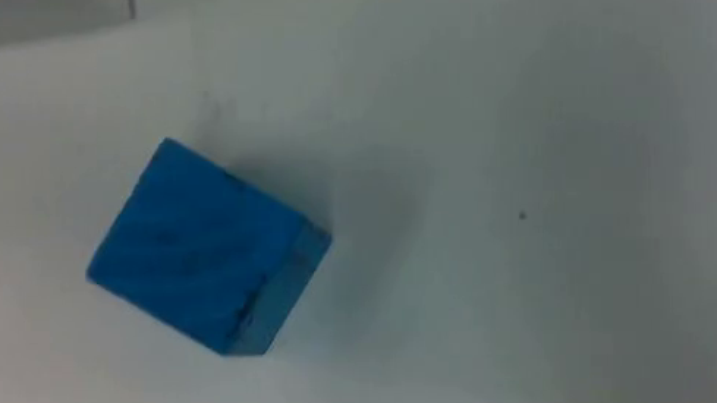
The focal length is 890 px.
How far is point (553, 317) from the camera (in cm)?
30.1
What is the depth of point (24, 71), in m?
0.32
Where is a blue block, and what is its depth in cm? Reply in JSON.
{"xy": [204, 267], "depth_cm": 26.1}
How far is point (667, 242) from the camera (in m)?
0.30
